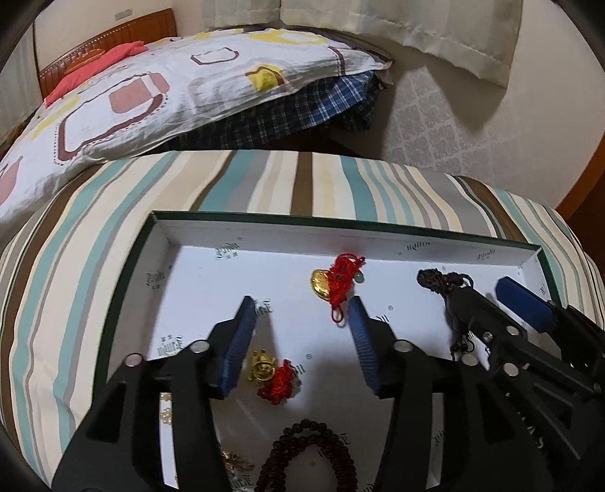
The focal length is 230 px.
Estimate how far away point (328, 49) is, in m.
0.472
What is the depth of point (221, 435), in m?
0.090
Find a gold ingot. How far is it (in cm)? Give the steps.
Position in the image: (320, 286)
Opposite edges: (319, 269), (319, 297)
Size in pixels = 297 - 269 = 28 px
Physical size ≈ 1.8 cm
Depth = focal length × physical size / size in pixels = 230 × 1.8 / 28 = 14.8 cm
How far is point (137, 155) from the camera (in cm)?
30.4
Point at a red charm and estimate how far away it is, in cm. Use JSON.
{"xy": [276, 390], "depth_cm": 10.0}
